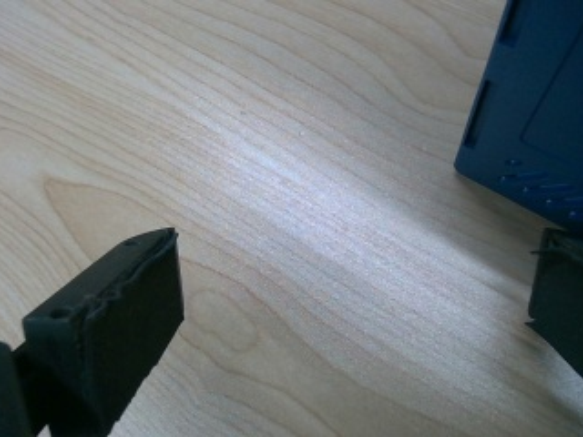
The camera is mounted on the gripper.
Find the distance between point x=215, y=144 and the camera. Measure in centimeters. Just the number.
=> 14.1
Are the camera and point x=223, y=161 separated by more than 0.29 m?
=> No.
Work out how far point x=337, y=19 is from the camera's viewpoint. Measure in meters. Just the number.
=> 0.152
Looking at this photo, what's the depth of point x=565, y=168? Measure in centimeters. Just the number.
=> 8.6
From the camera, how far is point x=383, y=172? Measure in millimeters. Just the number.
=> 123
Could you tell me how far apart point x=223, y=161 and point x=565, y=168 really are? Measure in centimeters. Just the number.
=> 10.1
